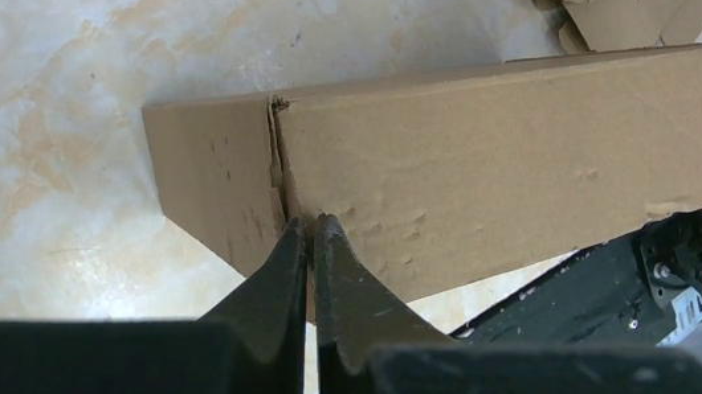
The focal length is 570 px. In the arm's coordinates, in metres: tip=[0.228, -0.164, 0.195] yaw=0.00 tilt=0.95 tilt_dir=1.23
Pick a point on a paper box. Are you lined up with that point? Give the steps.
Paper box: pixel (538, 155)
Where the gripper would land if lowered straight down: (171, 189)
Offset right in the picture ≈ 0.080 m
Offset up in the picture ≈ 0.020 m
Picture right, in the arm's axes = (cos(yaw), sin(yaw)) = (cos(0.00), sin(0.00)) = (1.000, 0.000)
Picture up, in the arm's axes = (-sin(yaw), cos(yaw)) = (0.000, 1.000)
Move = offset right * picture right + offset up * picture up = 0.080 * (1.000, 0.000) + 0.020 * (0.000, 1.000) = (0.080, 0.020) m
Goal = tip + move = (0.228, -0.164) + (0.080, 0.020) = (0.308, -0.144) m
Length of the move = sqrt(0.080^2 + 0.020^2) = 0.082 m
Lined up (within 0.02 m)? 0.082 >= 0.02, so no
